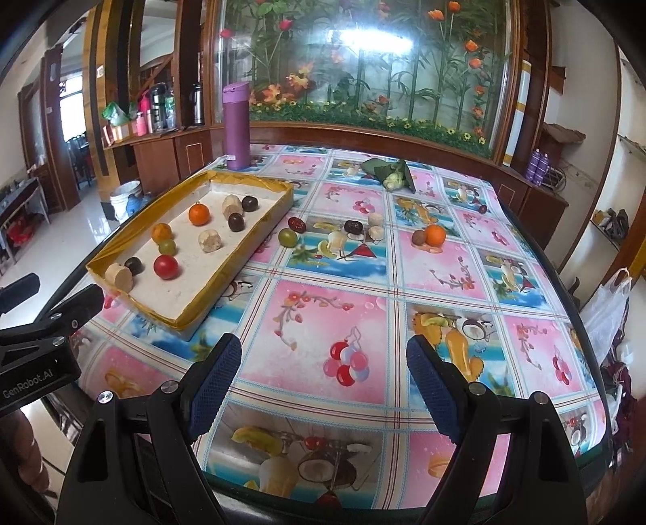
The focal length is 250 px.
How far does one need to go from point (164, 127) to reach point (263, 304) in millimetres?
1788

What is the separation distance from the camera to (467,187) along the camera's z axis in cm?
54.7

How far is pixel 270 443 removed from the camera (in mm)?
144

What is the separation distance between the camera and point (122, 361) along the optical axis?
0.170 m

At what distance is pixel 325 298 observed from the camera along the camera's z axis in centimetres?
26.5

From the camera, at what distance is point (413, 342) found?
0.102m

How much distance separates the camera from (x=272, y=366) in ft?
0.649

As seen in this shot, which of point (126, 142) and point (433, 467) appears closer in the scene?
point (433, 467)

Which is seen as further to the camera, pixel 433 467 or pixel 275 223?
pixel 275 223

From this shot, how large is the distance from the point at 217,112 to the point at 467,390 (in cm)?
171.3

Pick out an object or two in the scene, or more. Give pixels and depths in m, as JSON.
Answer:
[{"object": "green fruit", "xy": [287, 237], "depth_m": 0.318}, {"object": "brownish fruit", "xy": [418, 237], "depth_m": 0.342}, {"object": "dark fruit", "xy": [352, 226], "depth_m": 0.350}]

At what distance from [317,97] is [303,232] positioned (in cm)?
125.1

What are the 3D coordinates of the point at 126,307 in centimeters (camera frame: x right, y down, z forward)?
(-22.9, 4.4, 22.3)

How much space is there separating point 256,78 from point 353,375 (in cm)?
157.5

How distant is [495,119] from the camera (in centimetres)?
100.6

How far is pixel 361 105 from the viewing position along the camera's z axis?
1166mm

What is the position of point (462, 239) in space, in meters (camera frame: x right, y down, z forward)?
(0.246, -0.053, 0.381)

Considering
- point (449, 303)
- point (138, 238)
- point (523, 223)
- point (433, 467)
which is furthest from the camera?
point (523, 223)
